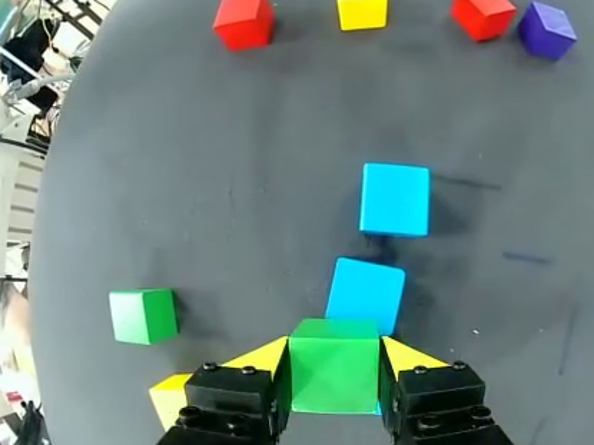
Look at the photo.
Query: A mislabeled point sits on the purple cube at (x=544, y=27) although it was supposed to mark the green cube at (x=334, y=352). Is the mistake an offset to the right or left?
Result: right
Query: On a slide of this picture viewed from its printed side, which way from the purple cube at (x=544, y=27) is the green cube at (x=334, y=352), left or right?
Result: left
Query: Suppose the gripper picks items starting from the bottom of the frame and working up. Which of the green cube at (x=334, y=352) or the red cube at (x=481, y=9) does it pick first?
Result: the green cube
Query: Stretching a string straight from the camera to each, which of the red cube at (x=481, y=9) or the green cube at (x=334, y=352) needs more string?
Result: the red cube
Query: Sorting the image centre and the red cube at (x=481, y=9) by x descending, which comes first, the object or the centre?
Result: the object
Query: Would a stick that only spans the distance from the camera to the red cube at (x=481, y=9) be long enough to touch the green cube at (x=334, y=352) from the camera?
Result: yes
